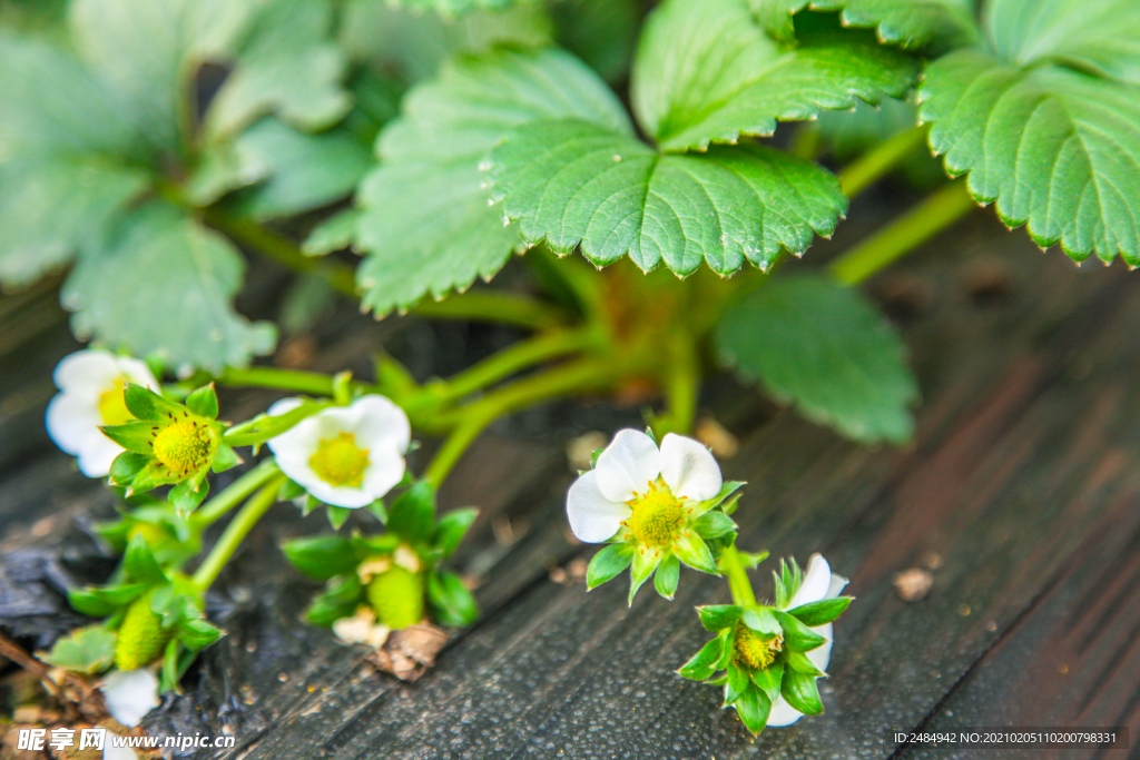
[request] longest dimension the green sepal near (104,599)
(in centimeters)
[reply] 1.2
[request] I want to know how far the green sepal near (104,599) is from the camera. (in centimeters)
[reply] 16.6
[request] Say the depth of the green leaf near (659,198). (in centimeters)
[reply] 16.2
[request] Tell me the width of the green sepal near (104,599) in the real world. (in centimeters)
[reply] 0.5
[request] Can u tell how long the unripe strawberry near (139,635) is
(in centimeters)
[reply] 1.3
